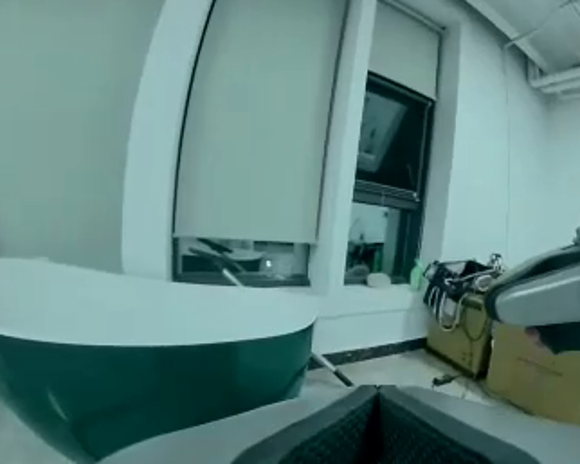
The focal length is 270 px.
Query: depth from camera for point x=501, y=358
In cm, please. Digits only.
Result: 105.4
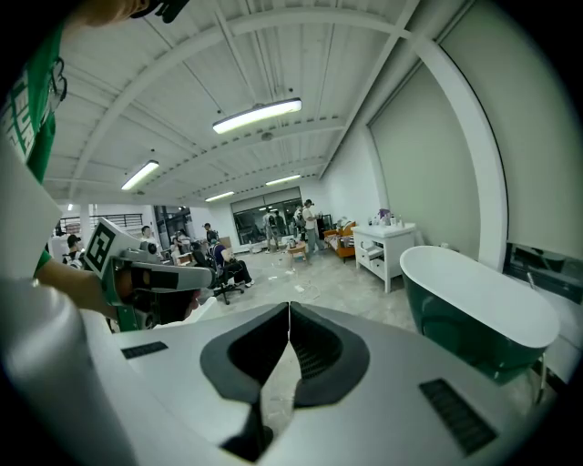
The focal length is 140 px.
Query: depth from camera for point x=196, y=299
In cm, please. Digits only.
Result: 15.8
